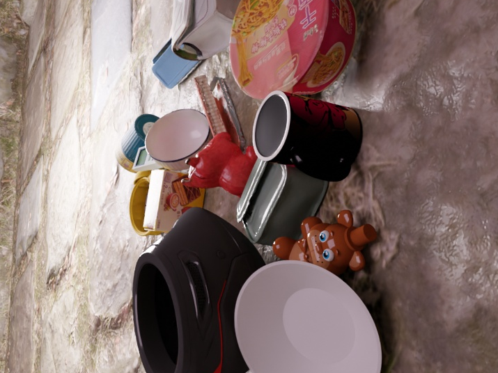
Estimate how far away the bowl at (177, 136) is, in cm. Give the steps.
Edge pixels: (199, 111), (158, 162)
True size: about 11.3 cm
Apparent size = sqrt((199 - 158)^2 + (162 - 111)^2) = 65 px
Focal length: about 640 px
Depth = focal length * true size / apparent size = 640 * 11.3 / 65 = 111.3 cm
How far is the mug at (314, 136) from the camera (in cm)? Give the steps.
Edge pixels: (254, 121), (359, 150)
True size: about 12.5 cm
Apparent size = sqrt((359 - 254)^2 + (150 - 121)^2) = 109 px
Depth = focal length * true size / apparent size = 640 * 12.5 / 109 = 73.4 cm
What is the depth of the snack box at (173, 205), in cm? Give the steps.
Edge pixels: (173, 171), (164, 232)
True size: about 10.7 cm
Apparent size = sqrt((173 - 164)^2 + (232 - 171)^2) = 62 px
Depth = focal length * true size / apparent size = 640 * 10.7 / 62 = 110.5 cm
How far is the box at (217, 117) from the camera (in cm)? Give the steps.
Edge pixels: (216, 77), (240, 149)
True size: about 12.5 cm
Apparent size = sqrt((240 - 216)^2 + (149 - 77)^2) = 76 px
Depth = focal length * true size / apparent size = 640 * 12.5 / 76 = 105.3 cm
